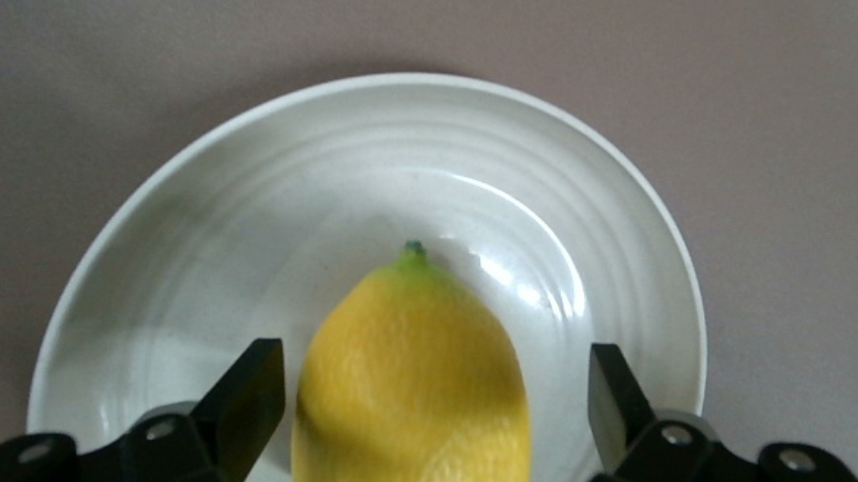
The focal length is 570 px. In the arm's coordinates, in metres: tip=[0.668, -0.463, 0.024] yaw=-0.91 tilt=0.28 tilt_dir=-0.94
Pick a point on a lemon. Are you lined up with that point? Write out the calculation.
Lemon: at (412, 397)
Spot straight below the gripper: (437, 374)
Gap right in the picture ≈ -0.013 m
Gap up in the picture ≈ 0.011 m, ignoring height (the point only appears below the landing spot because of the viewpoint)
Picture right, in the arm's axes = (cos(yaw), sin(yaw)) = (cos(-0.91), sin(-0.91)) = (0.614, -0.790)
Picture up, in the arm's axes = (-sin(yaw), cos(yaw)) = (0.790, 0.614)
Move = gap right · picture right + gap up · picture up = -0.013 · (0.614, -0.790) + 0.011 · (0.790, 0.614) = (0.001, 0.017) m
Goal = tip + move = (0.668, -0.463) + (0.001, 0.017) = (0.669, -0.446) m
Length of the move = √(0.001² + 0.017²) = 0.017 m
Lined up (within 0.02 m)? 0.017 < 0.02, so yes
